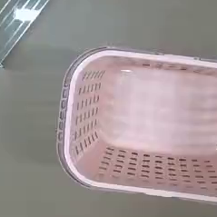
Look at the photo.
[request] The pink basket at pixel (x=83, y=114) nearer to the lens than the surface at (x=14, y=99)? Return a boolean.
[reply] True
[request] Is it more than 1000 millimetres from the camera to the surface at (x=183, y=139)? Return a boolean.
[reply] False
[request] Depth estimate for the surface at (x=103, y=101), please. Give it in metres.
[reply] That's 0.646 metres.
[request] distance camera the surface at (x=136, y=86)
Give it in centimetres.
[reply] The camera is 64.2 centimetres from the surface at (x=136, y=86).
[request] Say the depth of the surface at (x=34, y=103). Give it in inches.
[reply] I'd estimate 26.5 inches.
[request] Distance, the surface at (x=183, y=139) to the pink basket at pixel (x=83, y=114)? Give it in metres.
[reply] ~0.205 metres
